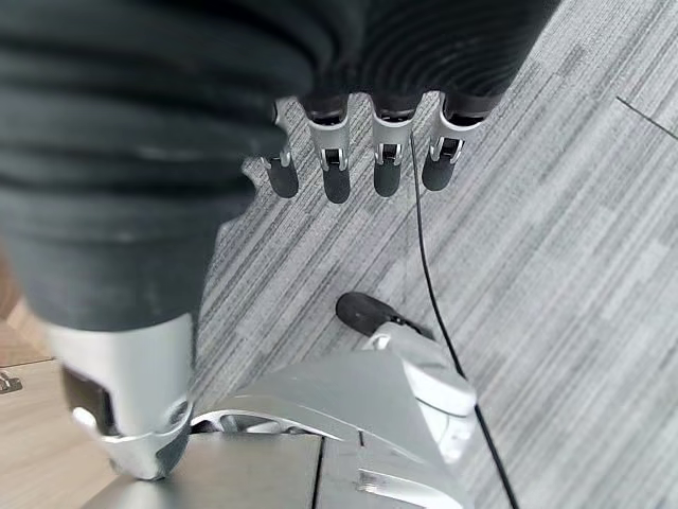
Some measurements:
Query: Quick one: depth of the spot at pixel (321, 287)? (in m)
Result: Approximately 0.63 m.
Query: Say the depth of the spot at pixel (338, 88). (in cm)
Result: Approximately 8 cm.
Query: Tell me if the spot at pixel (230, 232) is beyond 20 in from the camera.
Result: Yes.
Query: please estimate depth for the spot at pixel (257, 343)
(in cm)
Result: Approximately 63 cm.
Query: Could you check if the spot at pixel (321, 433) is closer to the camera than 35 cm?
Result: Yes.
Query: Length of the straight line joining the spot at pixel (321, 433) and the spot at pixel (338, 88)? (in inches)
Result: Approximately 5 in.
